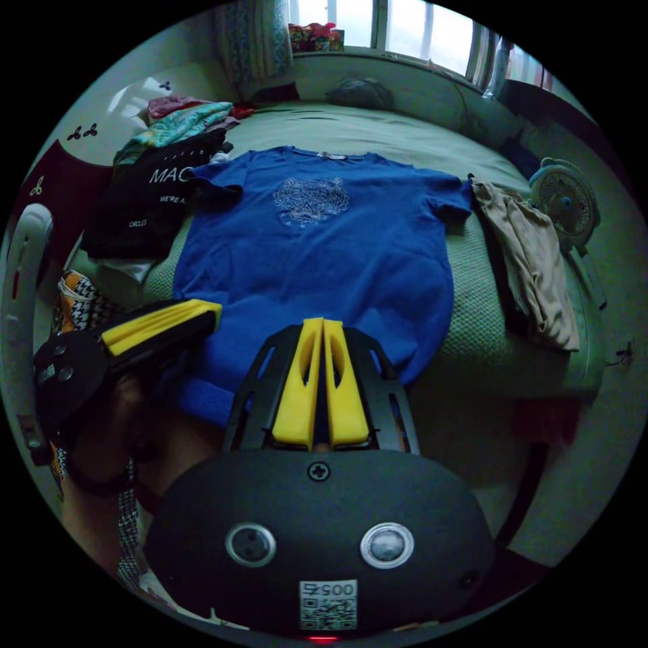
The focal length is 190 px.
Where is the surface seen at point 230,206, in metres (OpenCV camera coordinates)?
(-0.204, -0.261, 0.321)

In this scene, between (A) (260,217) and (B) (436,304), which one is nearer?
(B) (436,304)

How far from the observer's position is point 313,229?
29.4cm

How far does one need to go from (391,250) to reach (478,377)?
0.266 m

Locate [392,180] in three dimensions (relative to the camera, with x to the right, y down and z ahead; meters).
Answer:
(0.145, -0.324, 0.323)

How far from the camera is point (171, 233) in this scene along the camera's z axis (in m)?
0.307

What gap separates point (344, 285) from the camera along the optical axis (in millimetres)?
269

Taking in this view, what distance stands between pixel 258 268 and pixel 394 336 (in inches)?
9.14

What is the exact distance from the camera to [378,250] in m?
0.279

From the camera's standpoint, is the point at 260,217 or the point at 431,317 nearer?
the point at 431,317

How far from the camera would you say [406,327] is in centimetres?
25.5

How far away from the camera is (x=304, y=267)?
277 mm

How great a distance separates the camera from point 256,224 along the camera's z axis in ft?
0.994

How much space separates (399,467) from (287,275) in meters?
0.274

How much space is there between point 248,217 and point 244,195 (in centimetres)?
8.3

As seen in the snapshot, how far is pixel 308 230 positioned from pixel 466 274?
0.920 ft

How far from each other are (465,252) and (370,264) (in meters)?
0.201

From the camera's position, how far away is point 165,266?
0.299 meters

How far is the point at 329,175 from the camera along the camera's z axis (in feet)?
1.102

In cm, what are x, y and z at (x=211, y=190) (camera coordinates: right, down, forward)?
(-25.1, -30.2, 29.9)

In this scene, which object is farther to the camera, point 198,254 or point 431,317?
point 198,254
